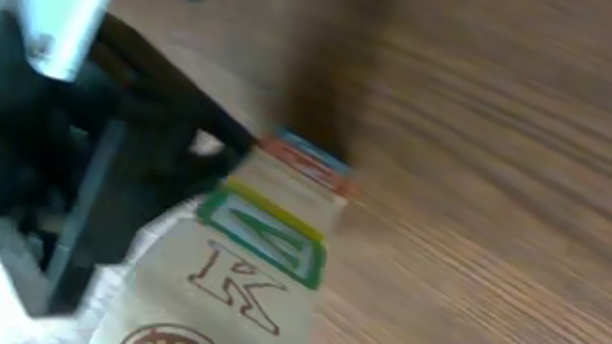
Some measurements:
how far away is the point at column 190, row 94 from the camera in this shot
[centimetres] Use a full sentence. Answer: From the viewpoint of this photo, the point at column 190, row 94 is 18.5 centimetres away.
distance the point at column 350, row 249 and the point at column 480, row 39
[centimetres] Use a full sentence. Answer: As the crow flies, the point at column 350, row 249 to the point at column 480, row 39 is 8.5 centimetres.
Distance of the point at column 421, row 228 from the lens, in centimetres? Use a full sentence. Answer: Along the camera's viewing axis, the point at column 421, row 228 is 22.7 centimetres out.
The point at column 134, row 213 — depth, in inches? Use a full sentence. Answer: The depth of the point at column 134, row 213 is 5.9 inches.
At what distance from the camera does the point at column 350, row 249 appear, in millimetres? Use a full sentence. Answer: The point at column 350, row 249 has a depth from the camera of 236 millimetres.
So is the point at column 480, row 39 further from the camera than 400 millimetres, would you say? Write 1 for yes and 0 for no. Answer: 0
